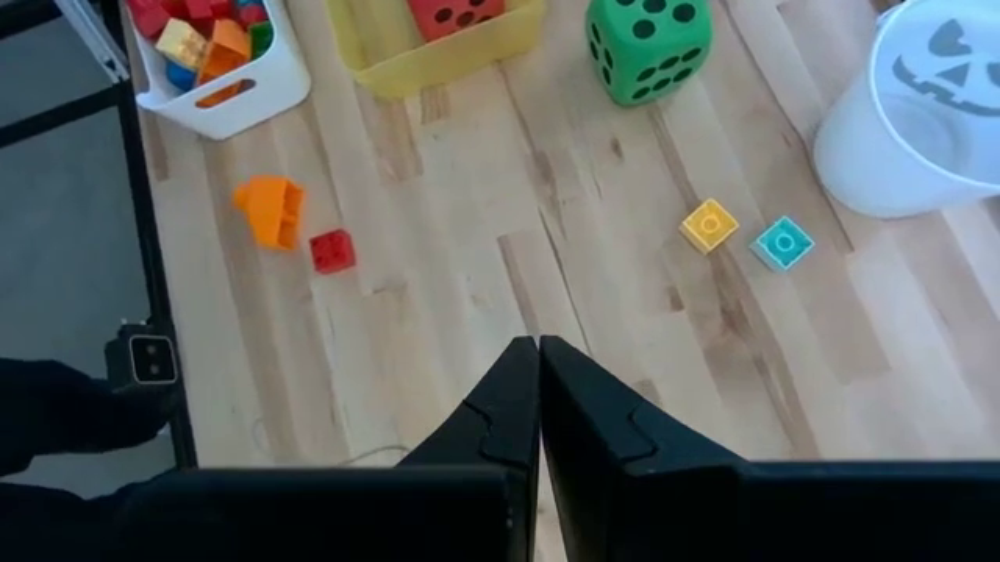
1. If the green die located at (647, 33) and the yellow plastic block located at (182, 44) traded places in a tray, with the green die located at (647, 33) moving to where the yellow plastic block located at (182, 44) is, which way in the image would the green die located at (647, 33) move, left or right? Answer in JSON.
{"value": "left"}
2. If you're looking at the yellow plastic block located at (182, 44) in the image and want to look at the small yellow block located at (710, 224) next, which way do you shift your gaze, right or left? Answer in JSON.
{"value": "right"}
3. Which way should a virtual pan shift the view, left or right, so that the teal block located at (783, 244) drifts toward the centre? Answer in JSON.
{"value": "right"}
